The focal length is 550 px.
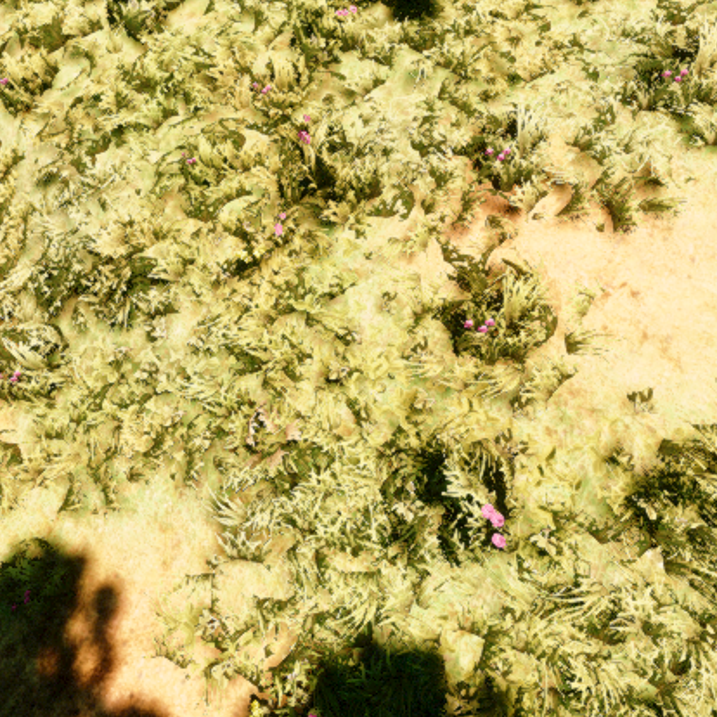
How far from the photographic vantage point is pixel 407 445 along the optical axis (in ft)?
9.85

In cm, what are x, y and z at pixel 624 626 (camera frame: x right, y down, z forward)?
(132, 133, 302)

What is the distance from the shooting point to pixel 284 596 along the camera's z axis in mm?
3231

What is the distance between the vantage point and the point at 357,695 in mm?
3008

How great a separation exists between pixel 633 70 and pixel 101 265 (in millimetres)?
3802

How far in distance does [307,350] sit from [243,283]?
0.61m

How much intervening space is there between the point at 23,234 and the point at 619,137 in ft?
13.7

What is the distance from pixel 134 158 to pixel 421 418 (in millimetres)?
2662

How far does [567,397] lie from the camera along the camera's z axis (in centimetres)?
323

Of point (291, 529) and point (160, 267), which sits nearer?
point (291, 529)

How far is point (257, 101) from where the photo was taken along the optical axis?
3.81m

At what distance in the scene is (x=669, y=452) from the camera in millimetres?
3045

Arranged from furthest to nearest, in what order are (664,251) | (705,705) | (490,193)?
(490,193)
(664,251)
(705,705)

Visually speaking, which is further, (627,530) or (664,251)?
(664,251)

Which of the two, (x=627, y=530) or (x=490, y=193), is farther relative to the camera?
(x=490, y=193)

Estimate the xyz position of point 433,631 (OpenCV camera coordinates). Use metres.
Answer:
(0.38, 1.42, 3.09)

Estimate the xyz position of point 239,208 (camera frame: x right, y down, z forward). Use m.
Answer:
(-0.82, -1.03, 3.67)

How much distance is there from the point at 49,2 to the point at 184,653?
480cm

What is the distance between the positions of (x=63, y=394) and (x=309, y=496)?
6.09 ft

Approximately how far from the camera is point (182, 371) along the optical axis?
3.51 meters

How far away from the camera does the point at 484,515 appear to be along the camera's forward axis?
297cm

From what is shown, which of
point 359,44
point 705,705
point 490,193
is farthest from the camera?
point 359,44

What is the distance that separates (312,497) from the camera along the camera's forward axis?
3208 mm
